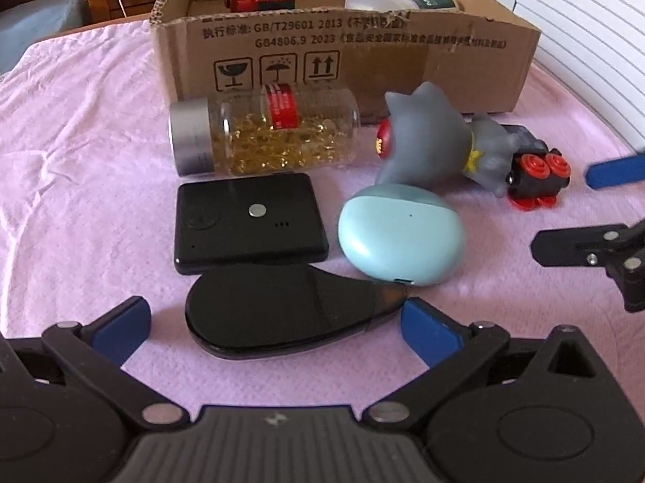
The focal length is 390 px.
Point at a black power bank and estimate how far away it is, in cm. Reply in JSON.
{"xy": [267, 218], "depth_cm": 17.5}
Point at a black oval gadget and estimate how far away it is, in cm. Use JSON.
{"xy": [244, 311], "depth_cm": 14.0}
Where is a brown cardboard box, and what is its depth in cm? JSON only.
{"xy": [476, 50], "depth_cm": 20.4}
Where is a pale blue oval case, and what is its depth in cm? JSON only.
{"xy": [396, 232], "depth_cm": 15.5}
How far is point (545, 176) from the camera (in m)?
0.174
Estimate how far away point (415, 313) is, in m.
0.125
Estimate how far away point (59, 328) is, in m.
0.088
